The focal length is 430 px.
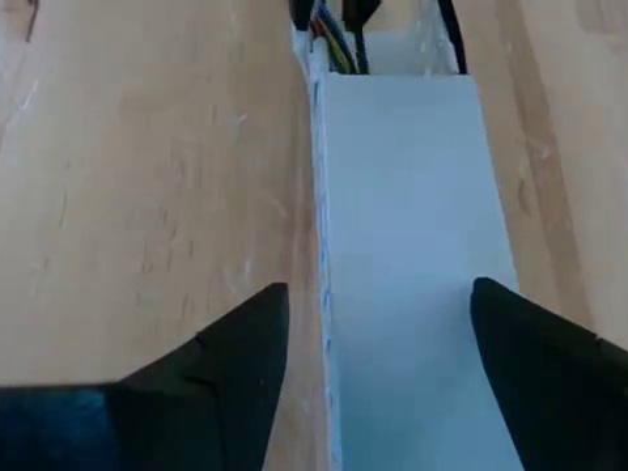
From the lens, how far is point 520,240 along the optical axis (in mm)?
161

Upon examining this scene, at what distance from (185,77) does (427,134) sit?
0.118 meters

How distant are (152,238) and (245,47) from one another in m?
0.096

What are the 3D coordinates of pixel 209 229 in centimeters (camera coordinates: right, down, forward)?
(-3.8, -0.2, 16.3)

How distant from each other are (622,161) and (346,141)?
0.138 metres

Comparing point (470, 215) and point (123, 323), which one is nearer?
point (470, 215)

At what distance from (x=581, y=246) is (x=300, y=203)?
0.371ft

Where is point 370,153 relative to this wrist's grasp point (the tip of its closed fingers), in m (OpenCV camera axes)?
(-0.004, -0.041, 0.007)

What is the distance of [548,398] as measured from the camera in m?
0.072

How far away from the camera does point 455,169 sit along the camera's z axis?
0.373 feet

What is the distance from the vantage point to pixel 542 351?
0.244 ft

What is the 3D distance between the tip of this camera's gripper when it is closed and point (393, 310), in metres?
0.008

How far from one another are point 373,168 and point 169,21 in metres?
0.142

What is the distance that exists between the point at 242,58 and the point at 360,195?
115 millimetres

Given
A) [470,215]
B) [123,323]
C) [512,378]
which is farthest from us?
[123,323]

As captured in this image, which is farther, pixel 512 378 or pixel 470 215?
pixel 470 215

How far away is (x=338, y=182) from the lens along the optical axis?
11.2 cm

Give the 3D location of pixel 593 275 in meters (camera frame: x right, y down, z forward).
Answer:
(0.109, 0.016, 0.156)

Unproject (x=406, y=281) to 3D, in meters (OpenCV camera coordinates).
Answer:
(0.023, 0.011, 0.102)

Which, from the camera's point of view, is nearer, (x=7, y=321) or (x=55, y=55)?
(x=7, y=321)

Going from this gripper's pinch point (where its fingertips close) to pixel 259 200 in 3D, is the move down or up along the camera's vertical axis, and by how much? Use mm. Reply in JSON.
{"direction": "up", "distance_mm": 32}

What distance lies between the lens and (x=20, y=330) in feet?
0.493

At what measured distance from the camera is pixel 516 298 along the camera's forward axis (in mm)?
92

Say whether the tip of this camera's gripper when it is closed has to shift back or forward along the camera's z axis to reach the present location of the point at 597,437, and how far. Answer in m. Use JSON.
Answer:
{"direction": "back", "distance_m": 0.047}

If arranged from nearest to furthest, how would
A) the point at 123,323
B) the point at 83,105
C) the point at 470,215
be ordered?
the point at 470,215, the point at 123,323, the point at 83,105

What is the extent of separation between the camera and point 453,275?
0.337ft

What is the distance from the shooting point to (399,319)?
99 millimetres
